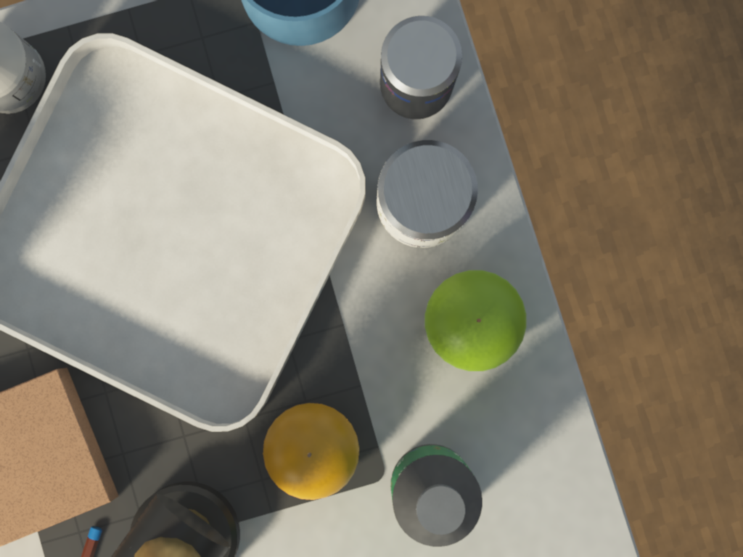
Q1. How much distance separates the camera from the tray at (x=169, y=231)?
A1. Around 4.1 feet

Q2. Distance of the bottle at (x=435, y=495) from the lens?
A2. Around 3.5 feet

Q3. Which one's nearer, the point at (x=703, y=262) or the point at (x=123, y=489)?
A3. The point at (x=123, y=489)

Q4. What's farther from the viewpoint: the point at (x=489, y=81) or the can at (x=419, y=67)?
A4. The point at (x=489, y=81)

